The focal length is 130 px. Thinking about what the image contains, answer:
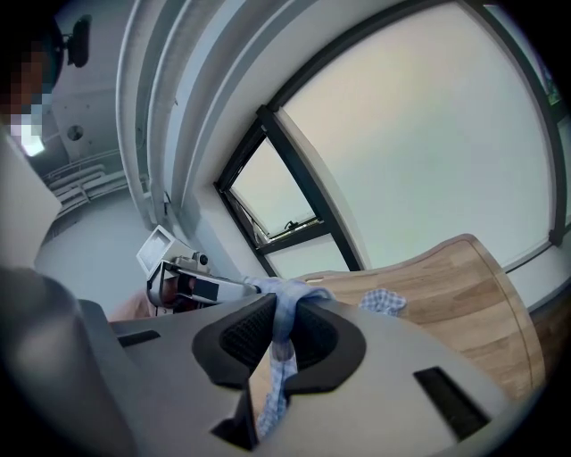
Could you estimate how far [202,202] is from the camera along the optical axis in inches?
48.51

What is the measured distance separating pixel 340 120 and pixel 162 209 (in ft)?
6.702

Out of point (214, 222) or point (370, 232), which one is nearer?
point (370, 232)

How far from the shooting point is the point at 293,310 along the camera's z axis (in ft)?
0.309

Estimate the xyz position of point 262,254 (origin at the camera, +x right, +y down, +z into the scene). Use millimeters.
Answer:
(-216, 317, 1447)

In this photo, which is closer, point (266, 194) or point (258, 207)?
point (266, 194)

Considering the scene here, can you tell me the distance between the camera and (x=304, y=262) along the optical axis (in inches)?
46.55

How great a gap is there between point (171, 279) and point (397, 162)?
94.1 cm

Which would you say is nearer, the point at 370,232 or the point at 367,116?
the point at 367,116

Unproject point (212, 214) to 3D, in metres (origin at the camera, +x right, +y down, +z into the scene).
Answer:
(-0.702, -0.113, 1.270)

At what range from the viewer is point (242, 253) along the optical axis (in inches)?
52.85

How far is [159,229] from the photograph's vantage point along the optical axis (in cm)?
16.5

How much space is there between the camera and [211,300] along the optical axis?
0.432 feet

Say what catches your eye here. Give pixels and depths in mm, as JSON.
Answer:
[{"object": "fabric", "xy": [283, 336], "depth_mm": 92}]

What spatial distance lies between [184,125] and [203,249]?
1.534 m

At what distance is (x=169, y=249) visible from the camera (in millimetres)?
146

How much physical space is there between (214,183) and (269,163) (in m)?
0.727

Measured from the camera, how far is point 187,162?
1.052 metres
